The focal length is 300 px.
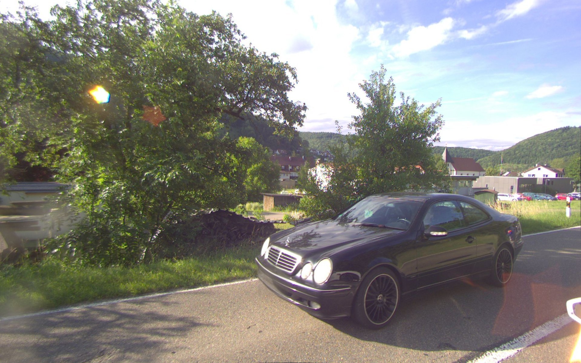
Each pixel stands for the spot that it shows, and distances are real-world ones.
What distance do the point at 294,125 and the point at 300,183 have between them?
7.42 feet

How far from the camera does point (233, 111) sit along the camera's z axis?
10039mm

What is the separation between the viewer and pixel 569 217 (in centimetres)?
1295

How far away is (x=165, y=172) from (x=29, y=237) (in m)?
12.6

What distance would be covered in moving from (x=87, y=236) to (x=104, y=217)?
44 cm

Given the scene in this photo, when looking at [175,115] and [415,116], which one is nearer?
[175,115]

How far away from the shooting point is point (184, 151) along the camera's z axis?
6.05 meters

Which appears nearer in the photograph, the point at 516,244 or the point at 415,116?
the point at 516,244

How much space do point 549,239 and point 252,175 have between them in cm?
3060

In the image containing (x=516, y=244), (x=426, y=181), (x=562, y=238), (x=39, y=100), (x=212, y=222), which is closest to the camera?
(x=516, y=244)

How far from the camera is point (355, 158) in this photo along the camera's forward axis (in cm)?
951

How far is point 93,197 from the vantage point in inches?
232

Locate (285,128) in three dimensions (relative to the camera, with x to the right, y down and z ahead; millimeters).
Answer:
(-278, -1966, 10955)

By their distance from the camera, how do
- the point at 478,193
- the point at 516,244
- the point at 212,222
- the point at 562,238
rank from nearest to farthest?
1. the point at 516,244
2. the point at 212,222
3. the point at 562,238
4. the point at 478,193

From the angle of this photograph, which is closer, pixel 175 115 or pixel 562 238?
pixel 175 115

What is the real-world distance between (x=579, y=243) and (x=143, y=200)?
36.0 ft

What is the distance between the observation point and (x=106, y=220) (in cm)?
576

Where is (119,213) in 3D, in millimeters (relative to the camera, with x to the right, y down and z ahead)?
(-3373, 558, 5804)

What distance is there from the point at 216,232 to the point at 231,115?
426 cm

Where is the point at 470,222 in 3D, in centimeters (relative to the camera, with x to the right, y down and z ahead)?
(241, 50, 404)

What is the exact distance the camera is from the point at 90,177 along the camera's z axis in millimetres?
6736

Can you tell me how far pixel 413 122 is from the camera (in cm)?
867

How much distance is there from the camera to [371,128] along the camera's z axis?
10590mm
